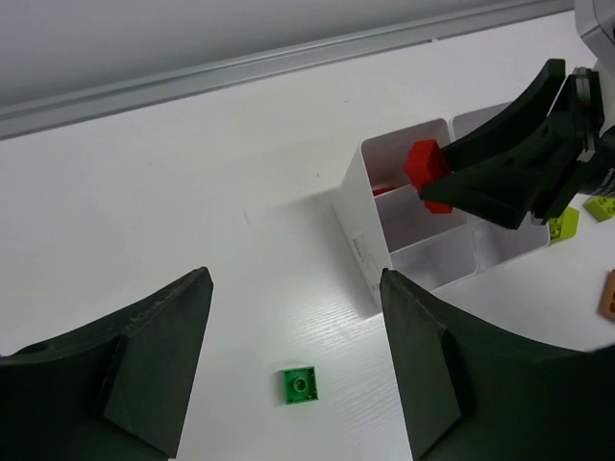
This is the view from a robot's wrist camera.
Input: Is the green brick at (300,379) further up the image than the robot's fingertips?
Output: no
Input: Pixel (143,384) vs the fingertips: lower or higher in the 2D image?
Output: lower
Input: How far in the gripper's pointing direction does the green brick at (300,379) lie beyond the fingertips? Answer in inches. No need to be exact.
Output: about 2 inches
